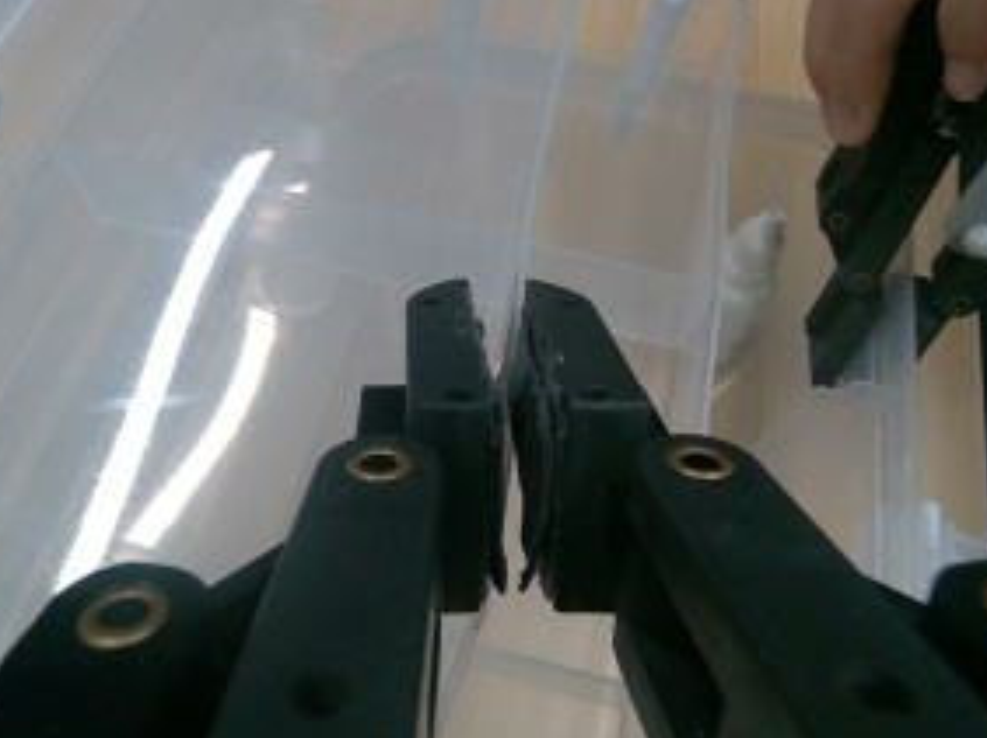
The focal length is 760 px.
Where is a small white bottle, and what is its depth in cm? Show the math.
Pixel: (754, 243)
Endpoints: (721, 280), (776, 289)
Size in pixels = √((776 − 721)² + (289 − 280)²) = 56 px
Real size ≈ 2.0 cm
Distance from the camera = focal length × real size ÷ size in pixels = 760 × 2.0 ÷ 56 = 27.1 cm
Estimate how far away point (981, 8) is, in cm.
16.3
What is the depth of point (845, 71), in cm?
19.1
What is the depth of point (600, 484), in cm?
8.3
